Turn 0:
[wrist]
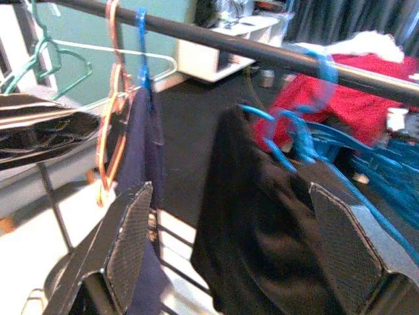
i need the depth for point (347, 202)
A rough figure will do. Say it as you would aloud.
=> Nine centimetres.
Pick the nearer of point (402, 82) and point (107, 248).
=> Point (107, 248).
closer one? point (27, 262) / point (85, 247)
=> Point (85, 247).
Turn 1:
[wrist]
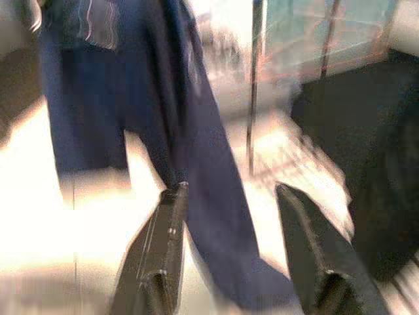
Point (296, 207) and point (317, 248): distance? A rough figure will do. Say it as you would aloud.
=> Two centimetres.
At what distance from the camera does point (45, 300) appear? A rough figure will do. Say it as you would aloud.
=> Eighty-five centimetres.
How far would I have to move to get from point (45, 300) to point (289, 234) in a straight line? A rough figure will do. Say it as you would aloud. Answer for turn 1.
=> One hundred two centimetres.
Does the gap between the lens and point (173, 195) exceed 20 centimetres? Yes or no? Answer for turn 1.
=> No.
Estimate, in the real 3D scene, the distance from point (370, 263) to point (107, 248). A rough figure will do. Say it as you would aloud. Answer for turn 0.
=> Seven centimetres.
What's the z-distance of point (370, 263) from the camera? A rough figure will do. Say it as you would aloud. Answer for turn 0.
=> Seven centimetres.
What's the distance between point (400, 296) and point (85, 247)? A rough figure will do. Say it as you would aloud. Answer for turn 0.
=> Nine centimetres.
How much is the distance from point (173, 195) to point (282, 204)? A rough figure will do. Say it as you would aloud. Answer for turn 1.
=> Four centimetres.
